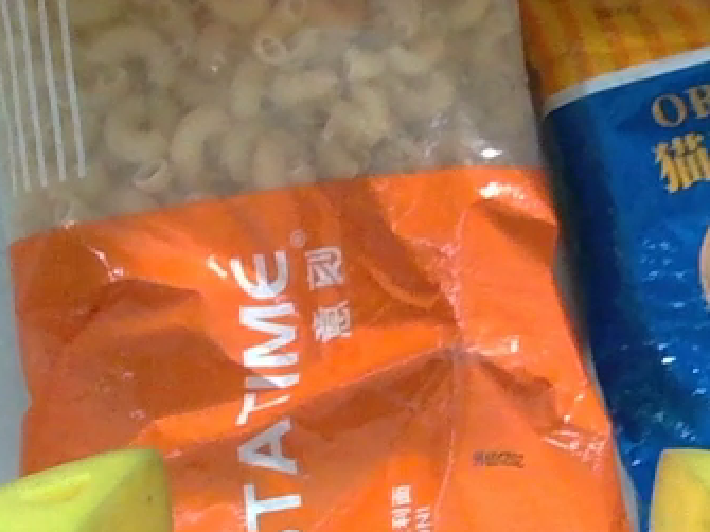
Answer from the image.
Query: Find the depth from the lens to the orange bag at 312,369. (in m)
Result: Its depth is about 0.239 m.
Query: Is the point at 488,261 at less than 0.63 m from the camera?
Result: Yes.
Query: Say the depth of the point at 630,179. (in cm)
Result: 26.8 cm or so.
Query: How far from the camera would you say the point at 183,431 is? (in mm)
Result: Roughly 232 mm.
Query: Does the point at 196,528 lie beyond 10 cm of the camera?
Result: Yes.
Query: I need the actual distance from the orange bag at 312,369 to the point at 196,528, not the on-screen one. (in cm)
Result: Straight line: 5.1 cm.
